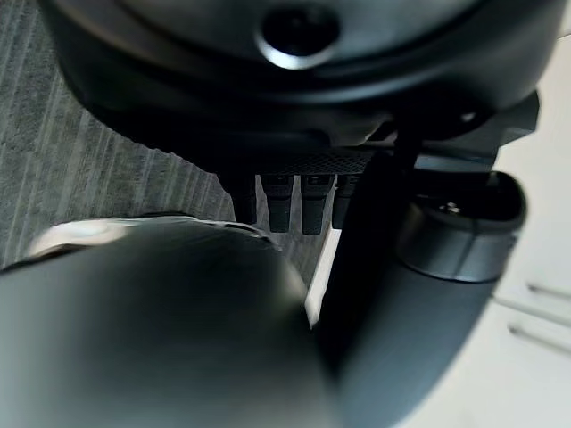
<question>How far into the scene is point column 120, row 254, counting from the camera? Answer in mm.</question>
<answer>About 71 mm from the camera.</answer>
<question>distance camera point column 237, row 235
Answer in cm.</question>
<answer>Estimated at 12.8 cm.</answer>
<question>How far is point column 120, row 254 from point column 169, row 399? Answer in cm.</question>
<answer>~3.8 cm</answer>
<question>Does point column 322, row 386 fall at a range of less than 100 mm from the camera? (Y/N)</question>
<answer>Y</answer>
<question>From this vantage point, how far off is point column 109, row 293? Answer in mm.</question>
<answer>About 59 mm from the camera.</answer>
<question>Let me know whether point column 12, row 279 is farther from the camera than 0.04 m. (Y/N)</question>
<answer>Y</answer>
